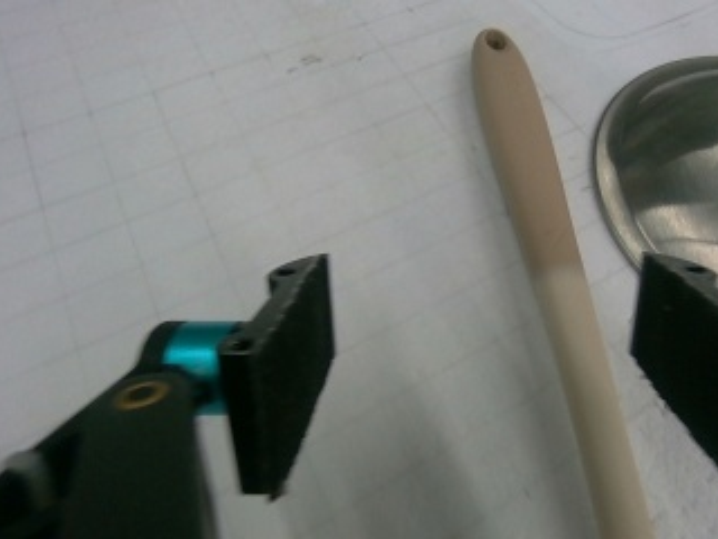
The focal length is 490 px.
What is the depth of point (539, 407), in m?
0.141
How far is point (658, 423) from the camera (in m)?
0.141
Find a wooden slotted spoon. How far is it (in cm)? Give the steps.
Location: (546, 270)
Endpoints: (534, 294), (586, 279)
Span in the image = sqrt((586 - 534)^2 + (294 - 279)^2) = 54 px
Real span: about 1.8 cm
Depth = focal length * real span / span in the image = 490 * 1.8 / 54 = 16.3 cm
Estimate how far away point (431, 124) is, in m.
0.193
